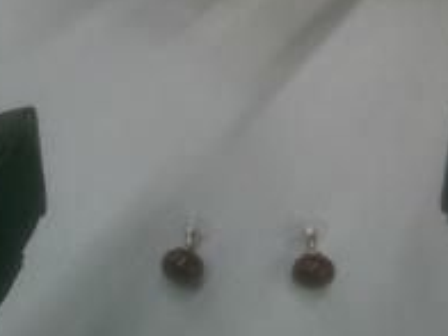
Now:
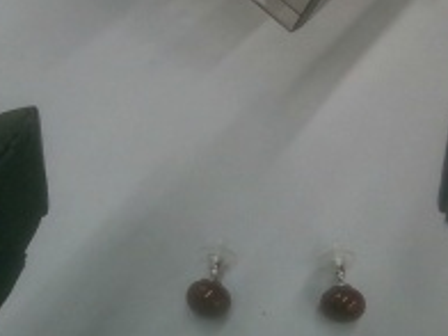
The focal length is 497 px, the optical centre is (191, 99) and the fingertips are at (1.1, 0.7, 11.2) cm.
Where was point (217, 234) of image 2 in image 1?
[195, 208]
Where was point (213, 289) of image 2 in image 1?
[187, 256]
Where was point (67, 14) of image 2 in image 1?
[52, 1]
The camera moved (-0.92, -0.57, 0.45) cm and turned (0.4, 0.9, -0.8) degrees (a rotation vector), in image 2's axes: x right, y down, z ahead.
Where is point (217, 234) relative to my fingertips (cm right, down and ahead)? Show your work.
Match in image 1: (195, 208)
Lens distortion: small
Corrected for the turn = (195, 208) rotated by (-0.4, -0.9, 0.8) degrees = (186, 212)
Disparity in x = 186 - 217 = -31 px
Pixels from centre = 186 - 191 = -5 px
Depth = (focal length * move right - pixels from centre * move ahead) / disparity = (497 * (-0.92) - (-5) * 0.45) / (-31) = (-457.24 - (-2.25)) / (-31) = -454.99 / (-31) = 14.7 cm
Right of the camera = (x - centre x) * depth / focal length = (217 - 191) * 14.7 / 497 = 0.8 cm
Down from the camera = (y - centre y) * depth / focal length = (234 - 99) * 14.7 / 497 = 4.0 cm
From the fingertips = (right, down, depth) - fingertips = (0.8, 4.0, 14.7) - (1.1, 0.7, 11.2) = (-0.3, 3.3, 3.5) cm
Between the fingers? no
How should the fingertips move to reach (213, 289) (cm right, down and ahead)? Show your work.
Match in image 1: (187, 256)
Lens distortion: small
Corrected for the turn = (187, 256) rotated by (-0.4, -0.9, 0.8) degrees = (177, 260)
Disparity in x = 177 - 213 = -36 px
Pixels from centre = 177 - 191 = -14 px
Depth = (focal length * move right - pixels from centre * move ahead) / disparity = (497 * (-0.92) - (-14) * 0.45) / (-36) = (-457.24 - (-6.3)) / (-36) = -450.94 / (-36) = 12.5 cm
Right of the camera = (x - centre x) * depth / focal length = (213 - 191) * 12.5 / 497 = 0.6 cm
Down from the camera = (y - centre y) * depth / focal length = (289 - 99) * 12.5 / 497 = 4.8 cm
From the fingertips = (right, down, depth) - fingertips = (0.6, 4.8, 12.5) - (1.1, 0.7, 11.2) = (-0.5, 4.1, 1.3) cm
Between the fingers? no
